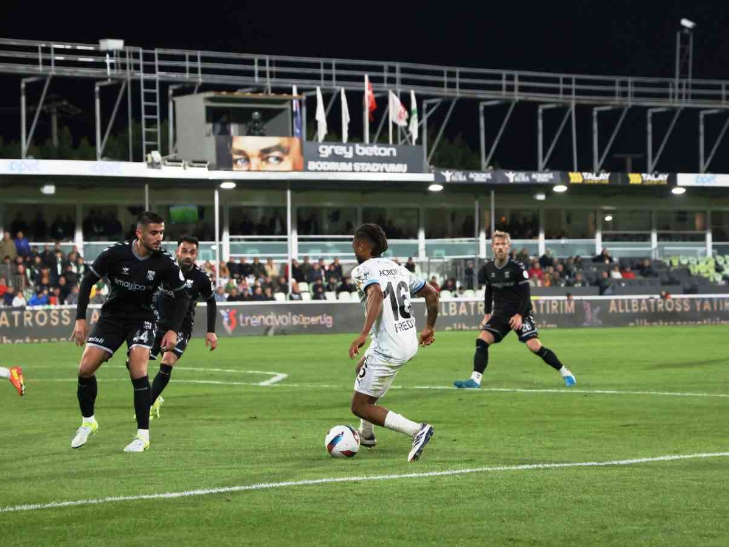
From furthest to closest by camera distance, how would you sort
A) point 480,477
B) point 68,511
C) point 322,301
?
point 322,301
point 480,477
point 68,511

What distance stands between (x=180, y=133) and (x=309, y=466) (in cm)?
3836

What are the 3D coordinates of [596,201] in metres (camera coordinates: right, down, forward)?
(11.03, -3.45, 56.04)

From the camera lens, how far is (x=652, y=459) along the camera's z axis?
31.8 feet

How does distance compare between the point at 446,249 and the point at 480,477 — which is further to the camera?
the point at 446,249

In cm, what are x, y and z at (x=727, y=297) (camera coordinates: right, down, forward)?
(1304, 85, 4241)

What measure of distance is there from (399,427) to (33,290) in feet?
95.3

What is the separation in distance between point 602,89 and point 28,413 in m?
44.5

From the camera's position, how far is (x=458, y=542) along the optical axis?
651 centimetres

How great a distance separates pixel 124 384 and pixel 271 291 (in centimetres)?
2202

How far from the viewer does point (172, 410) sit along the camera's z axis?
14.5 metres

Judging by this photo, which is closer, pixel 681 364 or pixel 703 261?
pixel 681 364

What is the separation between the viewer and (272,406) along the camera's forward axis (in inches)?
582

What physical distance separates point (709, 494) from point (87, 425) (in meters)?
5.66

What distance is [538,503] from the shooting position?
7627 mm

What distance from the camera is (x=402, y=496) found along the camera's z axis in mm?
7910

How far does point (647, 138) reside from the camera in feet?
185

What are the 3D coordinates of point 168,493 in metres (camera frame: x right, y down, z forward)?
(-1.34, 1.51, 7.99)

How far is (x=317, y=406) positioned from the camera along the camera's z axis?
1477cm

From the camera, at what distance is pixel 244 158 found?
44009 mm

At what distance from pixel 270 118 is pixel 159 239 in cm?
3693

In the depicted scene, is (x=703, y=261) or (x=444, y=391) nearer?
(x=444, y=391)

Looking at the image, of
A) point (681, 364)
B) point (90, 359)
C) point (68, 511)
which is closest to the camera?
point (68, 511)
